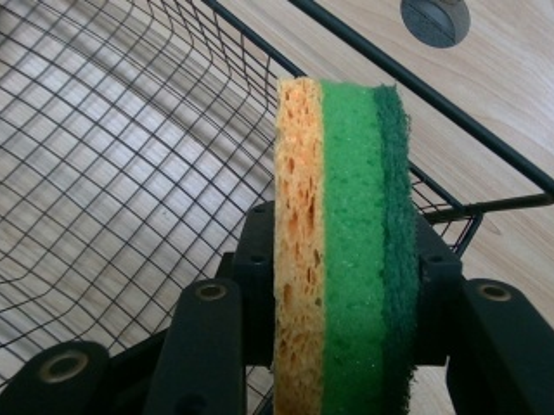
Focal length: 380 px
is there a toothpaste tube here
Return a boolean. false
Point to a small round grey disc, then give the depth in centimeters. [435, 19], 24.0 cm
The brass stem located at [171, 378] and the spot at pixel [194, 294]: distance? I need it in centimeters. not in frame
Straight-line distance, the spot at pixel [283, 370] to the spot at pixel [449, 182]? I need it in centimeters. 19.3 cm
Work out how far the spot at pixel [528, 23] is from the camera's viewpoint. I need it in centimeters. 24.7 cm
